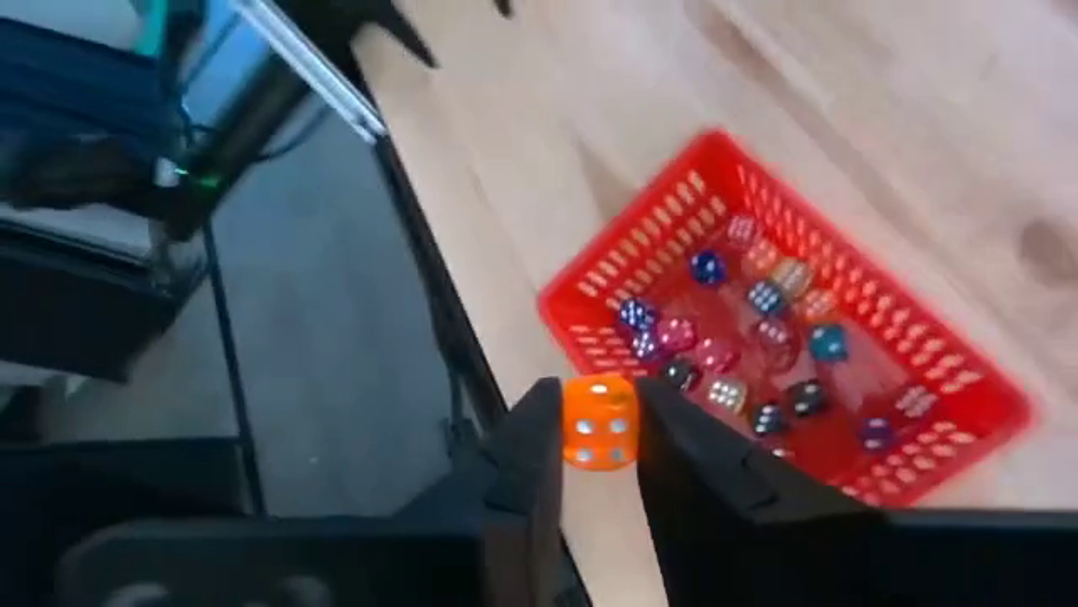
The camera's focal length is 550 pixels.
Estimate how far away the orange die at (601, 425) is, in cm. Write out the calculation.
True size ≈ 1.7 cm
Edge pixels: (601, 375), (601, 471)
Size in the image = 471 - 375 = 96 px
Depth = focal length × true size / size in the image = 550 × 1.7 / 96 = 9.7 cm
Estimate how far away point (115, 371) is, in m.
2.415
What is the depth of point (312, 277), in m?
1.808
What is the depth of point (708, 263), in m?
0.267
